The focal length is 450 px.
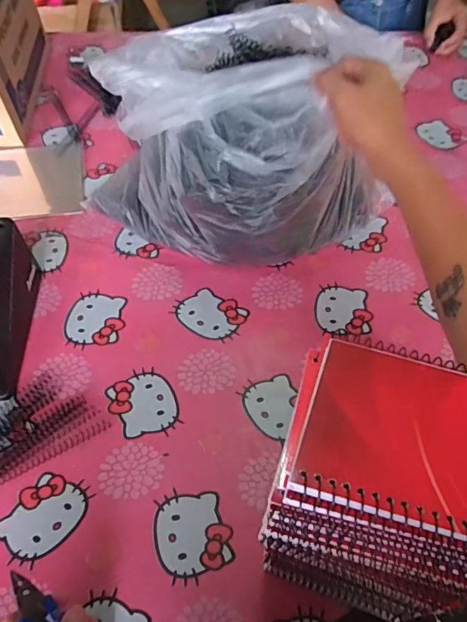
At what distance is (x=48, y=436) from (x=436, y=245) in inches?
17.18

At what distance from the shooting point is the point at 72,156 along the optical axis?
0.830 meters

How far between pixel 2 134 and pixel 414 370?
0.808 m

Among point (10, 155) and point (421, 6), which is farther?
point (421, 6)

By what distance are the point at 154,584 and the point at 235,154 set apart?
1.463ft

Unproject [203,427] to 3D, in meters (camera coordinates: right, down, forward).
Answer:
(-0.033, 0.133, 0.500)

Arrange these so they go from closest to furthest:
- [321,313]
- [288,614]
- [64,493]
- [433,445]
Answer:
[433,445]
[288,614]
[64,493]
[321,313]

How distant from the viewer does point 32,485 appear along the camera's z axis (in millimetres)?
464

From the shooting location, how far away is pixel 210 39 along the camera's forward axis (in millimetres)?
653

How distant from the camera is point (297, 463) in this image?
193 mm

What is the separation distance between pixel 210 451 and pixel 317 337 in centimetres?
19.7

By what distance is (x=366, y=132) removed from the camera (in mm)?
415

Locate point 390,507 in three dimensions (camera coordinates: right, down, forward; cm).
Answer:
(6.6, 8.3, 17.6)

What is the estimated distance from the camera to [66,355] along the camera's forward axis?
0.567 meters

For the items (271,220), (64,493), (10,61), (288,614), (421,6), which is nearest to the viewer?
(288,614)

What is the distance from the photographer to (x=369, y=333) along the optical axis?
57.3 centimetres

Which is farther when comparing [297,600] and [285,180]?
[285,180]

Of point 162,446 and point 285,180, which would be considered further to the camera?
point 285,180

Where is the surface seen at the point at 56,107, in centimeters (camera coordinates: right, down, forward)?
(-31.2, -35.3, 90.2)

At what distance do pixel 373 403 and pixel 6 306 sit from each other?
1.539 feet

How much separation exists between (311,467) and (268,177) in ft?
1.328

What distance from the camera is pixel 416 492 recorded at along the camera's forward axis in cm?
18.1

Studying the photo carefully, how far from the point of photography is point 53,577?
40.9 centimetres
